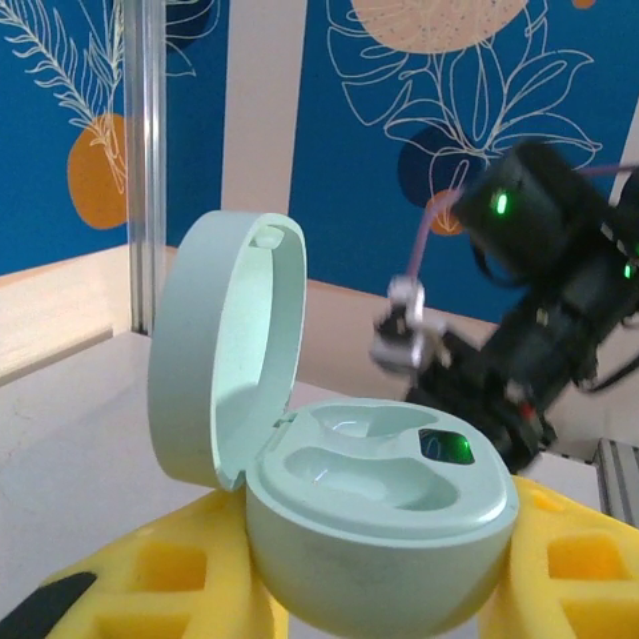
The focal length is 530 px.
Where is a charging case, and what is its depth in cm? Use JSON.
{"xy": [420, 539], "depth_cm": 6.3}
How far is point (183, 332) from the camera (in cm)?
7.3
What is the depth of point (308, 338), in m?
0.811
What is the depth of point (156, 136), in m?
0.770
